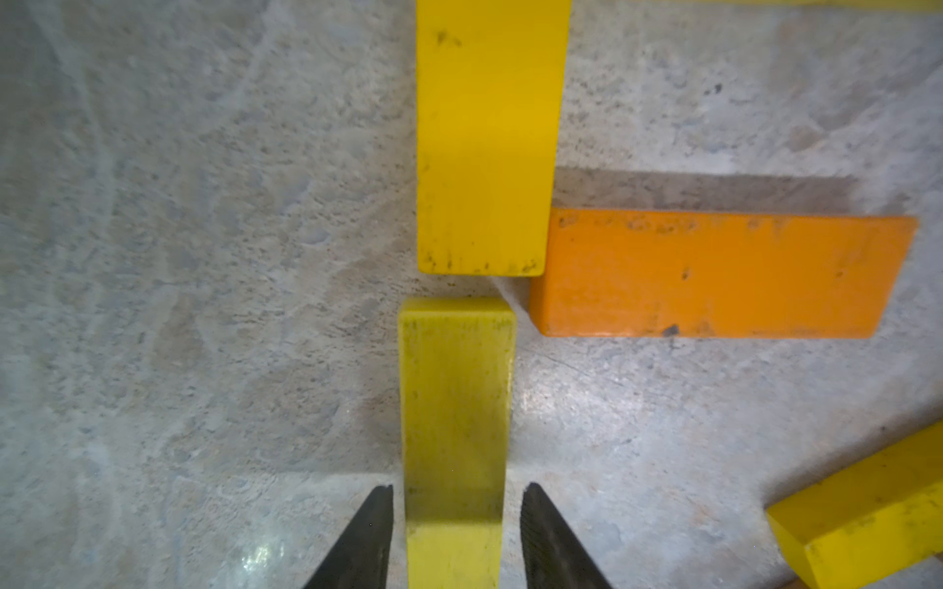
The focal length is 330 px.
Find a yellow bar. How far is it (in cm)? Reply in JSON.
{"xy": [489, 45], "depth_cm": 6.1}
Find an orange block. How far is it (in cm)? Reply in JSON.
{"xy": [689, 275], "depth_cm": 7.6}
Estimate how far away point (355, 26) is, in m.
0.07
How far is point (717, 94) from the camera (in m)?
0.08
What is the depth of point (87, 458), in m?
0.10
